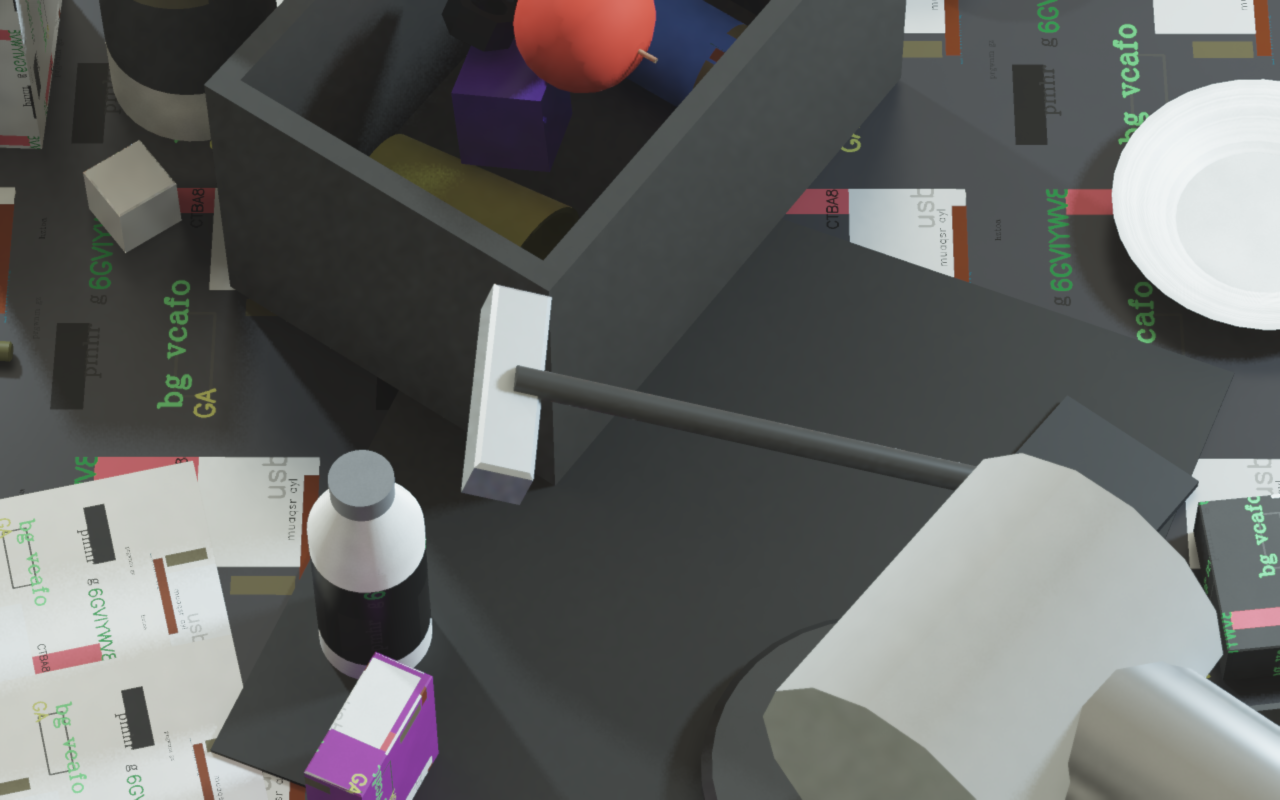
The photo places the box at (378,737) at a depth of 2.2m.
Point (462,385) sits 2.4m from the camera.
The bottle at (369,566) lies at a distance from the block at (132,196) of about 0.3m.
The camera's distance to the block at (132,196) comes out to 2.5m.
